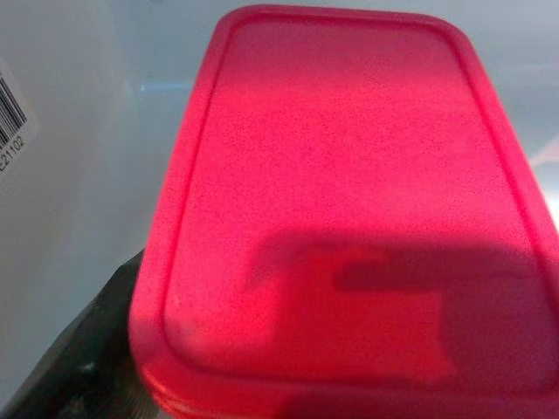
the red box at column 350, row 201 distance from lens: 6.7 centimetres
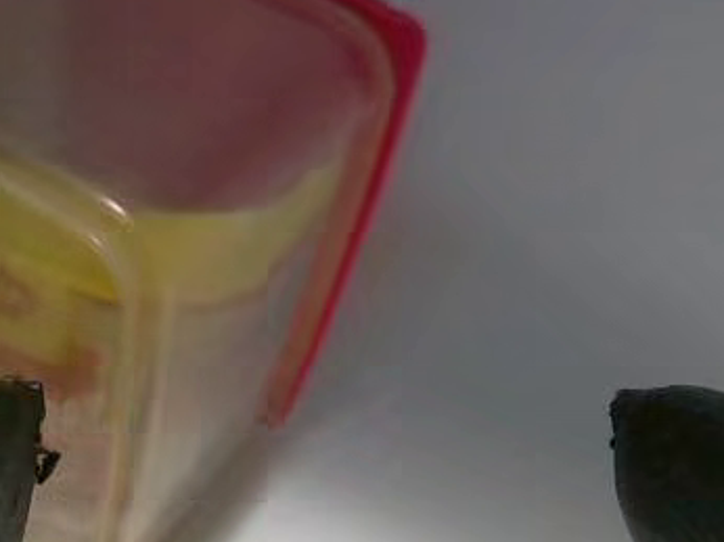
the surface at column 666, row 409 distance from lens: 9.1 centimetres
